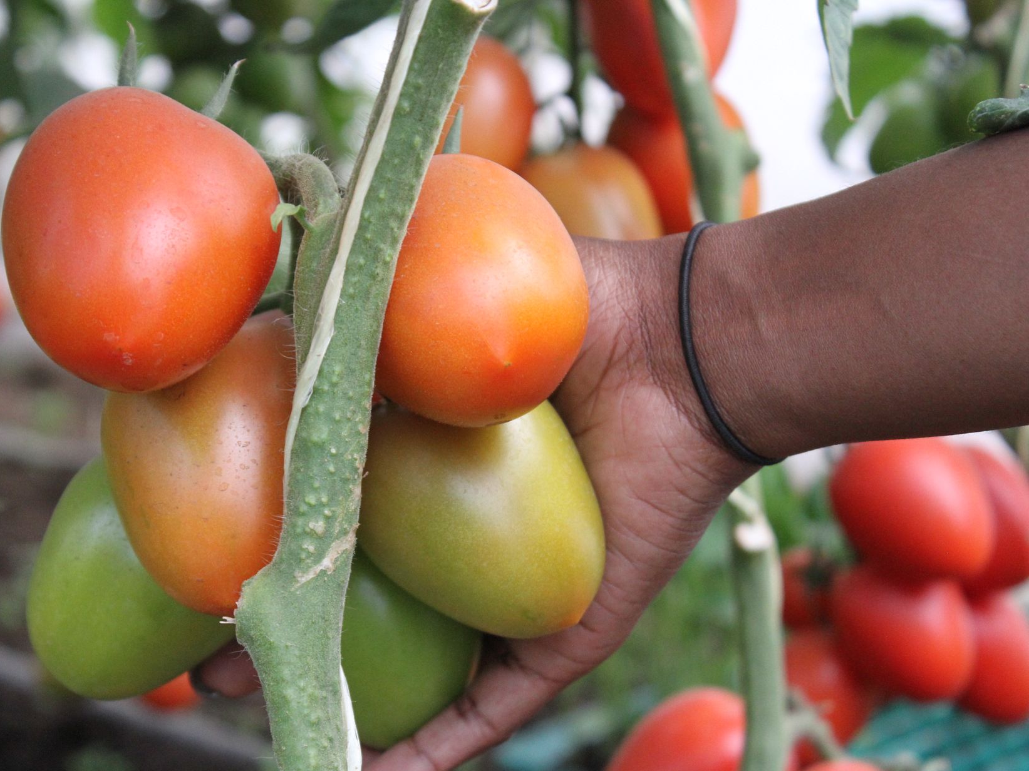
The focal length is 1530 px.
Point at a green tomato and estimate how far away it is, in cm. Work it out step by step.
Pixel: (107, 603)
Edges: (56, 504), (150, 687)
Span in the image = sqrt((150 - 56)**2 + (687 - 504)**2) = 206 px
True span ~ 5.2 cm
Distance from the camera = focal length * true span / span in the image = 1530 * 5.2 / 206 = 38.6 cm
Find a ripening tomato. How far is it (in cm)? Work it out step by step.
Pixel: (137, 238)
Edges: (134, 389), (139, 89)
Span in the image = sqrt((139 - 134)**2 + (389 - 89)**2) = 300 px
True span ~ 6.1 cm
Distance from the camera = focal length * true span / span in the image = 1530 * 6.1 / 300 = 31.1 cm
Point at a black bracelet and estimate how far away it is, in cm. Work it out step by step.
Pixel: (695, 362)
Edges: (687, 234), (738, 458)
Span in the image = sqrt((738 - 687)**2 + (458 - 234)**2) = 230 px
True span ~ 6.2 cm
Distance from the camera = focal length * true span / span in the image = 1530 * 6.2 / 230 = 41.2 cm
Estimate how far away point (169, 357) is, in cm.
31.5
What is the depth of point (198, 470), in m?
0.333
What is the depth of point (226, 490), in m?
0.332
